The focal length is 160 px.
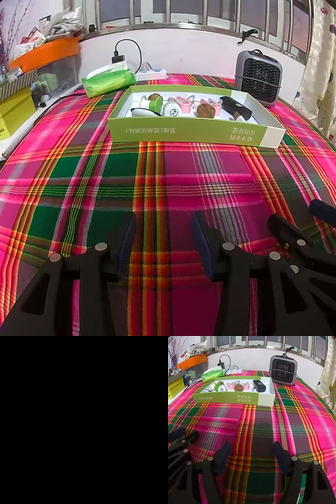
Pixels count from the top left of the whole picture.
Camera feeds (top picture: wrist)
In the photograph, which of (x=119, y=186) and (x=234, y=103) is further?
(x=234, y=103)

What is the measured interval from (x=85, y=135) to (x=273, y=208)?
0.26 metres

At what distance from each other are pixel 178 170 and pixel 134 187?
0.05 metres

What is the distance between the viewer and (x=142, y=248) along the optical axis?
0.353 ft

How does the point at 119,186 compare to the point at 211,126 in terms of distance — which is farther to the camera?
the point at 211,126

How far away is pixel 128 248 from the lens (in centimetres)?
8.3

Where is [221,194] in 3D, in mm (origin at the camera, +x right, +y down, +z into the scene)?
(51, 25, 144)

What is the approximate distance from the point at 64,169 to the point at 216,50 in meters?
0.65

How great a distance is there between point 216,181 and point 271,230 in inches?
2.93

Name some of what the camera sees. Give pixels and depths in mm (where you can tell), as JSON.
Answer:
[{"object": "brown walnut", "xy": [206, 111], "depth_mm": 230}, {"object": "grey fan heater", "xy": [258, 77], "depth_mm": 279}, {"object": "yellow-green box", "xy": [4, 124]}, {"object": "plaid cloth", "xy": [164, 176], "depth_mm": 160}, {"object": "power strip", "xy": [151, 74], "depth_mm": 433}, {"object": "black case", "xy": [237, 108], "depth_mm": 243}]

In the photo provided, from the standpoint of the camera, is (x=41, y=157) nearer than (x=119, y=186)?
No

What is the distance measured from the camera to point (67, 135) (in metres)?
0.22

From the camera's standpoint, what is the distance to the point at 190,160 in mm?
177

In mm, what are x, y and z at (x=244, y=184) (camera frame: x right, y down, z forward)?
(80, 17, 153)

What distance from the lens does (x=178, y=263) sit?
0.326 feet

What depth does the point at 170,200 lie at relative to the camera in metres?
0.14

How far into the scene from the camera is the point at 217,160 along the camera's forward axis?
178 mm

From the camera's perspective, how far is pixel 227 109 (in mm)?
264
